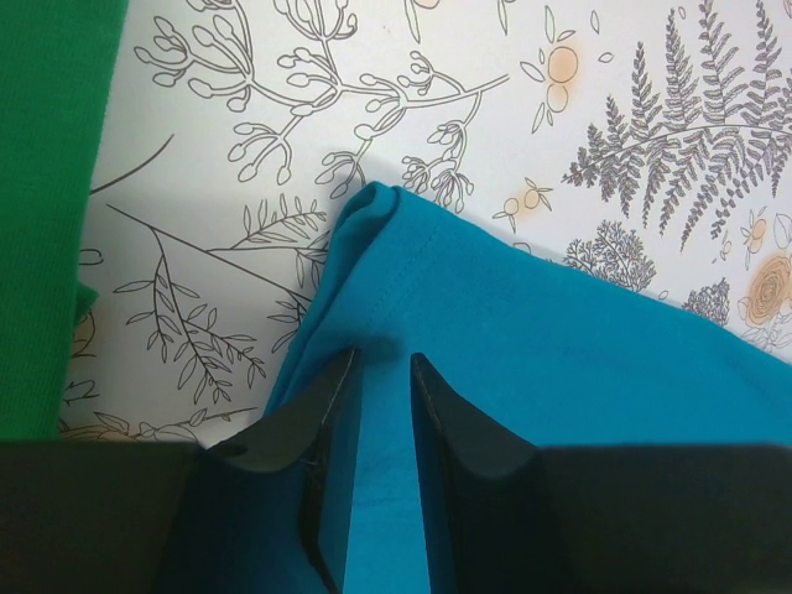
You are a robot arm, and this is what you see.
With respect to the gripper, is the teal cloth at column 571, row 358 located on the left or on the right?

Right, as far as I can tell.

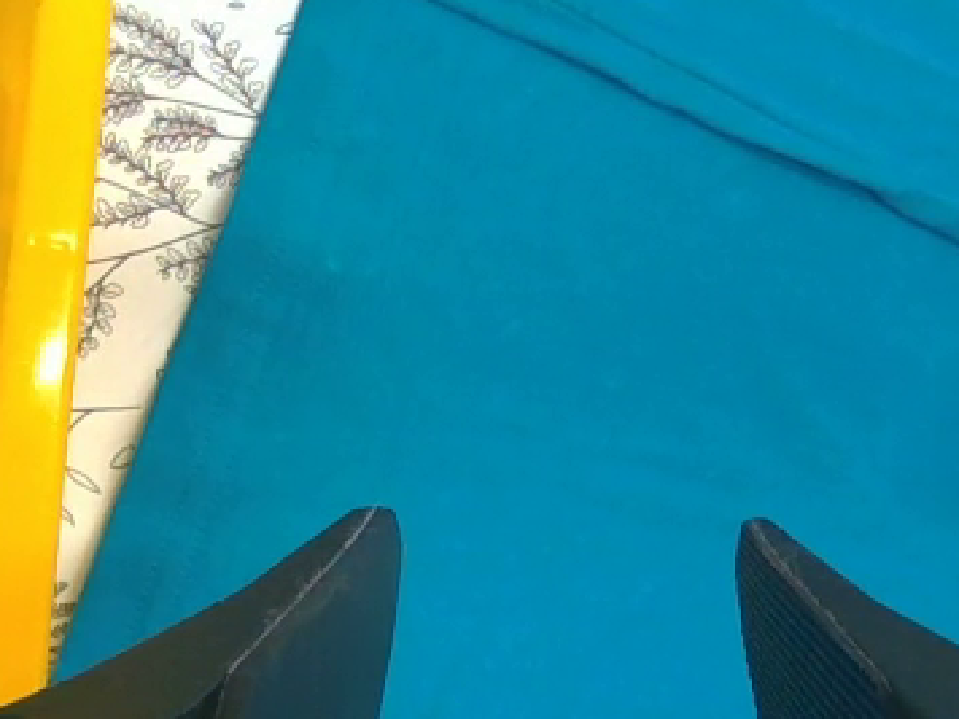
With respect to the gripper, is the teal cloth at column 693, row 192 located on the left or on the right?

Right, as far as I can tell.

